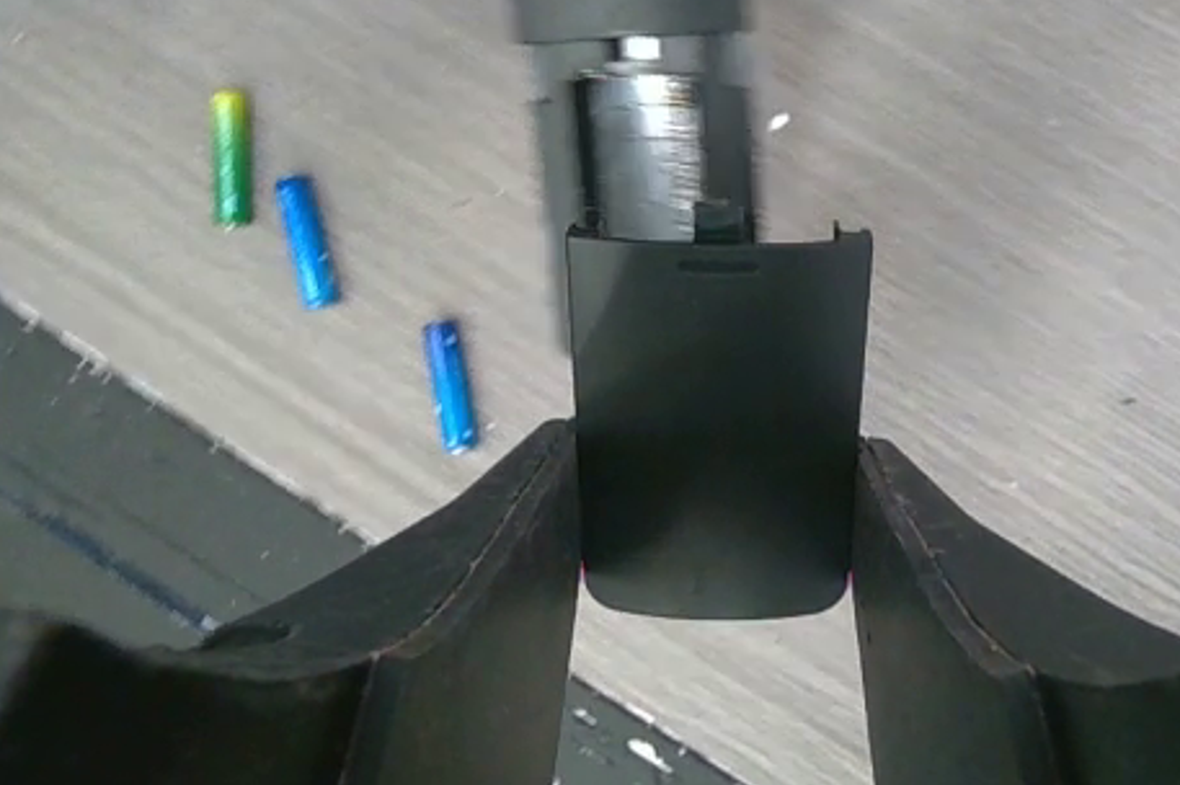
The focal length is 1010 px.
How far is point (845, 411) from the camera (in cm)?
13.1
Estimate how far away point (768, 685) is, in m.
0.332
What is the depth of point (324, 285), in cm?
32.5
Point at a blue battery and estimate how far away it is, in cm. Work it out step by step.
Position in the image: (298, 194)
Edge pixels: (291, 176), (323, 306)
Apparent span = √((323 − 291)² + (306 − 176)²) = 134 px
Actual span ≈ 4.3 cm
Depth = focal length × actual span ÷ apparent span = 1010 × 4.3 ÷ 134 = 32.4 cm
